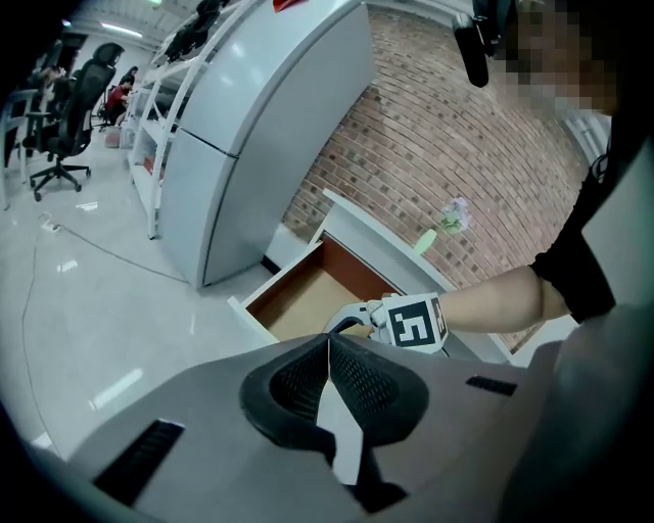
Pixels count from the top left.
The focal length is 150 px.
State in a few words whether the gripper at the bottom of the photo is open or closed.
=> Closed or nearly closed
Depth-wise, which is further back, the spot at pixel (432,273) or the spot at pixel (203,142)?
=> spot at pixel (203,142)
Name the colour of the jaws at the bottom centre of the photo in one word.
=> Black
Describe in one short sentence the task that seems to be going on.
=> Someone seems to be opening or closing a drawer, or reaching into it, using hand-held grippers.
